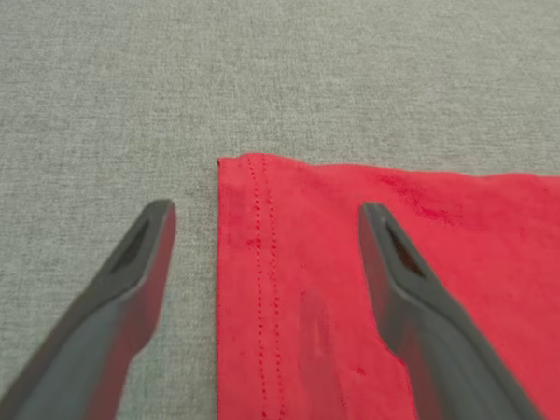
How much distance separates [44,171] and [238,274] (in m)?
0.082

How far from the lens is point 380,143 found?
0.186 metres

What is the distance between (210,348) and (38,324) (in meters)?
0.053

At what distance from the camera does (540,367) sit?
147 mm

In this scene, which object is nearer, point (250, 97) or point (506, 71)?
point (250, 97)

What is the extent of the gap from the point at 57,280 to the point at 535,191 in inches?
6.85

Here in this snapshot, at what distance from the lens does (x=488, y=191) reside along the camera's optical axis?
0.175m

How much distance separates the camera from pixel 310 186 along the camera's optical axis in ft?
0.547

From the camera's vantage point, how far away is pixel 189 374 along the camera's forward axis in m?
0.133

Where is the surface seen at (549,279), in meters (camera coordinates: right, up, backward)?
(0.091, -0.024, -0.162)

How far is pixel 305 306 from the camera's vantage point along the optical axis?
0.146 meters

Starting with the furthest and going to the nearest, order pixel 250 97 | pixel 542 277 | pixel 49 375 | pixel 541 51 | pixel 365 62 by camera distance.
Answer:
pixel 541 51 → pixel 365 62 → pixel 250 97 → pixel 542 277 → pixel 49 375

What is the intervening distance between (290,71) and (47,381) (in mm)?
168

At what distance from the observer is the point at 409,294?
81 millimetres

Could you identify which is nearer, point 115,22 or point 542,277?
point 542,277

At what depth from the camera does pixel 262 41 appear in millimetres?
212

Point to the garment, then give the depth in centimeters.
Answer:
(536,289), 15.9 centimeters

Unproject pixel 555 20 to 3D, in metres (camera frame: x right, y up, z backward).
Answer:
(0.155, 0.107, -0.260)
